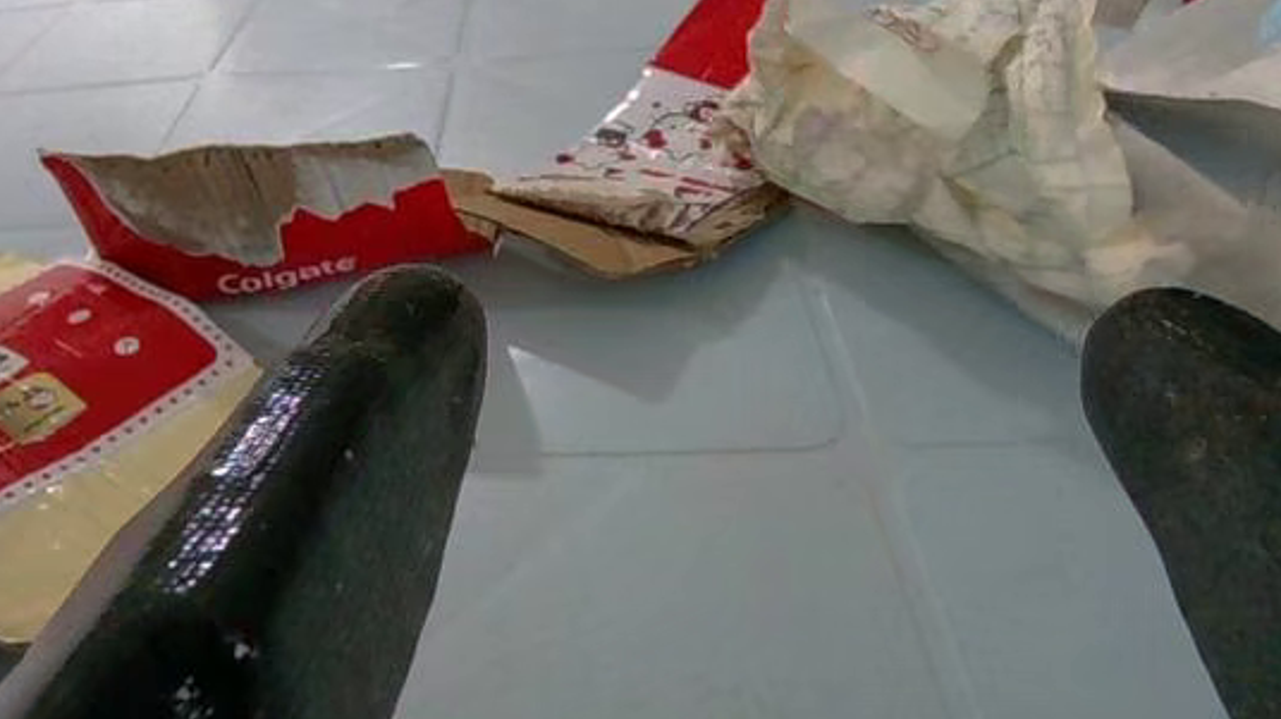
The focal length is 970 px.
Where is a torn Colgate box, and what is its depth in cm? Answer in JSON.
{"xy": [261, 209], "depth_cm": 27.0}
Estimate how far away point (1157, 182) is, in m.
0.271
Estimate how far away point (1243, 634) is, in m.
0.077
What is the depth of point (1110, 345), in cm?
9.9
